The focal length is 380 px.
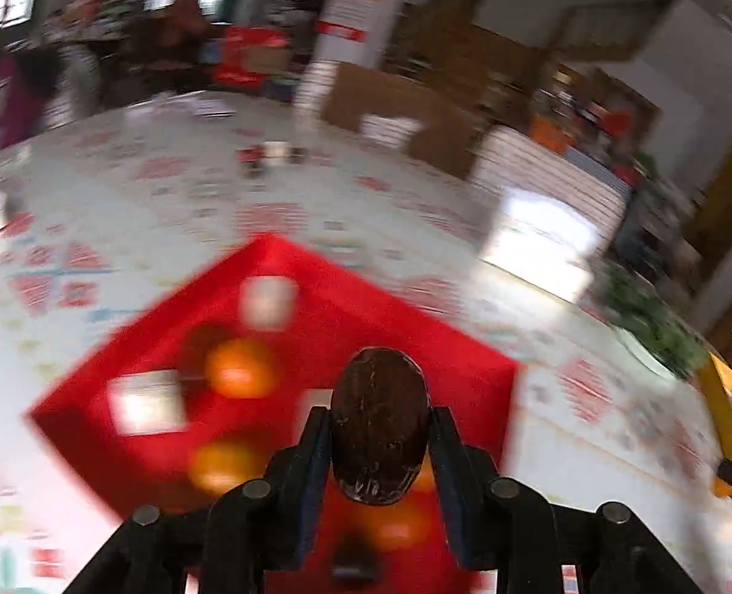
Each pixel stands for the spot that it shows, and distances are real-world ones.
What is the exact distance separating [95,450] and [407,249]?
1.148 ft

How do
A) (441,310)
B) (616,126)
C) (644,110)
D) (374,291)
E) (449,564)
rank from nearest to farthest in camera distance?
(449,564)
(374,291)
(441,310)
(616,126)
(644,110)

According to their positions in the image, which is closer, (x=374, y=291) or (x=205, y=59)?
(x=374, y=291)

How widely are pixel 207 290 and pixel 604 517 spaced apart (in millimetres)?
258

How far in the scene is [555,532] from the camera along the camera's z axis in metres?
0.06

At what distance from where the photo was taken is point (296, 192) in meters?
0.44

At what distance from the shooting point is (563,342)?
1.220ft

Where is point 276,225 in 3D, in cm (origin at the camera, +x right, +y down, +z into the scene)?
(-9.2, -7.4, 37.2)

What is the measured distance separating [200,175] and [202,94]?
0.48 meters

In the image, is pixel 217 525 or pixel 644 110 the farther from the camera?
pixel 644 110

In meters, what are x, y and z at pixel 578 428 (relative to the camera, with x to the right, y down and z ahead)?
(0.188, 0.114, 0.278)

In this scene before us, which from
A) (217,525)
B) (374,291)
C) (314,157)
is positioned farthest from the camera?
(314,157)

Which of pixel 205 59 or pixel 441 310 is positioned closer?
pixel 441 310

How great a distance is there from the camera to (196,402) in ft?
0.65

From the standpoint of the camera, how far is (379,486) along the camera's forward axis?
0.328ft

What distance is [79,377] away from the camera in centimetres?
15.4

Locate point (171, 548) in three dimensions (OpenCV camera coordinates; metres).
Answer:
(-0.042, 0.052, 0.058)

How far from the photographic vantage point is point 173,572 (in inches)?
2.10

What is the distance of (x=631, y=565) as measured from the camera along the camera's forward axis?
4.3cm

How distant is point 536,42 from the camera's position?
3384 millimetres

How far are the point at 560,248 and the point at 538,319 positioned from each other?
4.20 inches

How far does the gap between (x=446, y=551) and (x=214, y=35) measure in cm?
386.5

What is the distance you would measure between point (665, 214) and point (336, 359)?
412.8 cm
